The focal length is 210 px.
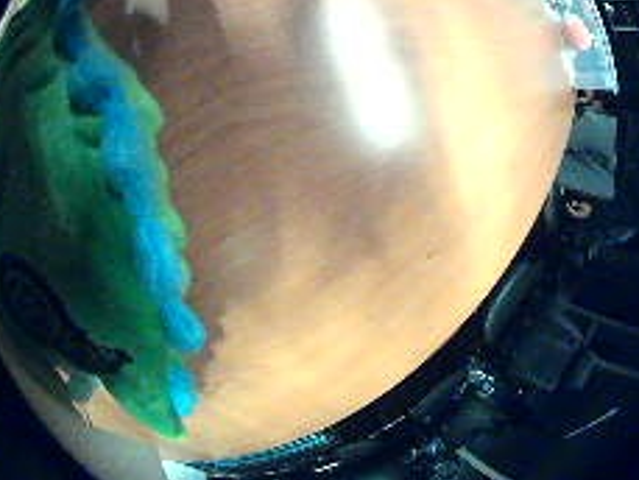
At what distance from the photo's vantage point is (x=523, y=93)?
0.405ft

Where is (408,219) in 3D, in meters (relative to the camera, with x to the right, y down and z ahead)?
(0.052, -0.011, 0.115)

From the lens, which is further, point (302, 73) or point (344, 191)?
point (344, 191)

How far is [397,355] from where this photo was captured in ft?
0.535

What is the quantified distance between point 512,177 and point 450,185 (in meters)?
0.112

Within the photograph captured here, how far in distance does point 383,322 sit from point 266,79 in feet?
0.513

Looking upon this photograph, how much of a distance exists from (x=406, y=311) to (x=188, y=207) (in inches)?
5.80

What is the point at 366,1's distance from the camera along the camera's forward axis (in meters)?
0.060

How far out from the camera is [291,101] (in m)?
0.074

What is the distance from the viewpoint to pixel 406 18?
6.8cm

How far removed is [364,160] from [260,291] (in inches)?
3.18

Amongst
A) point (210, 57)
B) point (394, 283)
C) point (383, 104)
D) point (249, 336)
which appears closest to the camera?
point (210, 57)

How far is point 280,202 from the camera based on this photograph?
88 mm

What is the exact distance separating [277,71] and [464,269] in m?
0.196

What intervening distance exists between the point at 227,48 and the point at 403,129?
0.309 feet

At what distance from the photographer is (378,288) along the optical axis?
125 mm

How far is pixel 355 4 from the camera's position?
60 millimetres

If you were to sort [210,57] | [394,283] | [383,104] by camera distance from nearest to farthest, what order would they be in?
1. [210,57]
2. [383,104]
3. [394,283]

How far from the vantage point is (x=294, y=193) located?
89 mm

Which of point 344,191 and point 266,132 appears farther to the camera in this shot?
point 344,191

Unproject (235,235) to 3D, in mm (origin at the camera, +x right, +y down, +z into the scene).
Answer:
(-36, -1, 88)

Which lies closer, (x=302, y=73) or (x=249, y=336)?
(x=302, y=73)

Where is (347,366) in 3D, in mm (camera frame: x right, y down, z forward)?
(18, 95, 145)
